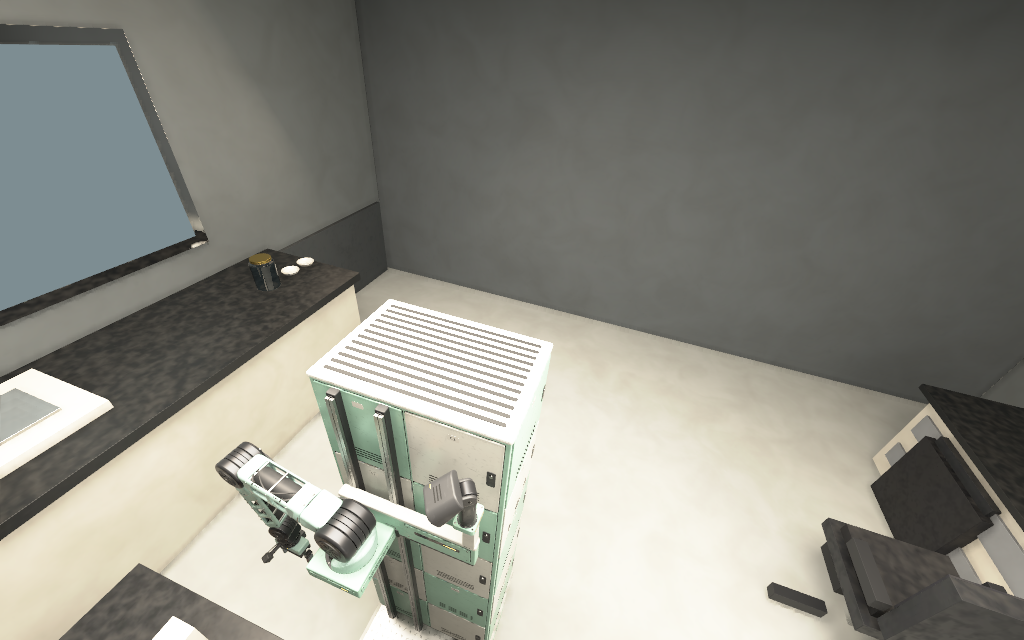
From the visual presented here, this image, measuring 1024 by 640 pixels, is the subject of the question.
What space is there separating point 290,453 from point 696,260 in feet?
12.015

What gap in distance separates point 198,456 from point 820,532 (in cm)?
378.6

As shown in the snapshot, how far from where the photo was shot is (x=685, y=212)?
3.407 m

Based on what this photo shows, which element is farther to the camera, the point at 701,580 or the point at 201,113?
the point at 201,113

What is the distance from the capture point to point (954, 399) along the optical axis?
8.379ft

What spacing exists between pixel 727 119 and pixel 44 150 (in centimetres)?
405.4

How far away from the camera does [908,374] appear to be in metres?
3.530

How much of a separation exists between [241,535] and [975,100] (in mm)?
5241

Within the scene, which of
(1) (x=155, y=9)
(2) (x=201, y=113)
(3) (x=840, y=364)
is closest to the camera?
(1) (x=155, y=9)

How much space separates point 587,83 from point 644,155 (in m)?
0.737

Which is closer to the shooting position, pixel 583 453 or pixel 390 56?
pixel 583 453

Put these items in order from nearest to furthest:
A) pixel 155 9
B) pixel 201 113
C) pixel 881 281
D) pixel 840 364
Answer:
pixel 155 9 < pixel 201 113 < pixel 881 281 < pixel 840 364

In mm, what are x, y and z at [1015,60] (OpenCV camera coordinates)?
(3032, -1563, 2351)

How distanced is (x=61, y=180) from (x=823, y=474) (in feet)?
16.339

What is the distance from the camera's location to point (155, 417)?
1.796 meters

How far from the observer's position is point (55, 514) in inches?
61.77

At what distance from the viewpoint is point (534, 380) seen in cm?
102.7

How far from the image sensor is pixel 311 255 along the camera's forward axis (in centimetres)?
357.1

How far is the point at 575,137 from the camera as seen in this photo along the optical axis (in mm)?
3371

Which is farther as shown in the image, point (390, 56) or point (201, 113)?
point (390, 56)

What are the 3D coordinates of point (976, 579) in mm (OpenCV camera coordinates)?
(2455, 1371, 2063)

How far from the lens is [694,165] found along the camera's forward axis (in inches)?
125.72

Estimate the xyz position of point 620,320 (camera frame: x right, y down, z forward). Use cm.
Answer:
(116.7, 0.5, 419.8)
